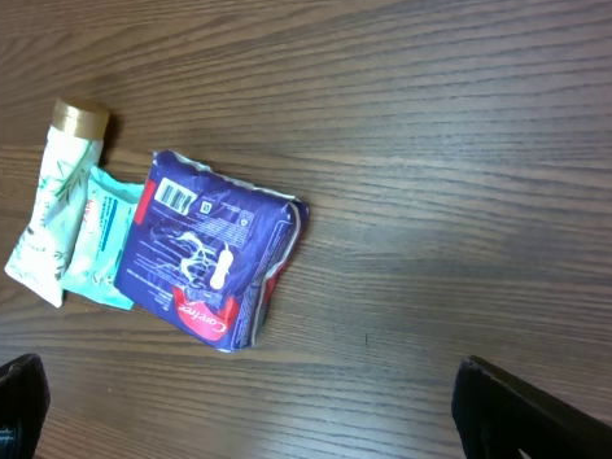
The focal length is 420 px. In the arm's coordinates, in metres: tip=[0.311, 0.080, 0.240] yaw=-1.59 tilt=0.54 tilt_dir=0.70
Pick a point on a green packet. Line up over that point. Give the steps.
Green packet: at (88, 278)
Going straight down, the gripper lands at: (366, 259)
Error right in the image ≈ -0.260 m
Error up in the image ≈ -0.030 m
Image right, in the arm's axes = (cos(yaw), sin(yaw)) = (cos(-1.59), sin(-1.59)) = (-0.019, -1.000)
Image up, in the arm's axes = (-sin(yaw), cos(yaw)) = (1.000, -0.019)
Move = error right * image right + error up * image up = -0.260 * (-0.019, -1.000) + (-0.030) * (1.000, -0.019) = (-0.025, 0.261) m
Target = tip + move = (0.311, 0.080) + (-0.025, 0.261) = (0.286, 0.341) m
Distance to move = sqrt((-0.025)^2 + 0.261^2) = 0.262 m
Lined up to begin with (within 0.02 m)? 0.262 >= 0.02, so no
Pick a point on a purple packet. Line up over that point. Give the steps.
Purple packet: at (218, 226)
Going straight down, the gripper lands at: (366, 259)
Error right in the image ≈ -0.103 m
Error up in the image ≈ 0.026 m
Image right, in the arm's axes = (cos(yaw), sin(yaw)) = (cos(-1.59), sin(-1.59)) = (-0.019, -1.000)
Image up, in the arm's axes = (-sin(yaw), cos(yaw)) = (1.000, -0.019)
Move = error right * image right + error up * image up = -0.103 * (-0.019, -1.000) + 0.026 * (1.000, -0.019) = (0.028, 0.103) m
Target = tip + move = (0.311, 0.080) + (0.028, 0.103) = (0.339, 0.183) m
Distance to move = sqrt(0.028^2 + 0.103^2) = 0.107 m
Lined up to begin with (within 0.02 m)? 0.107 >= 0.02, so no
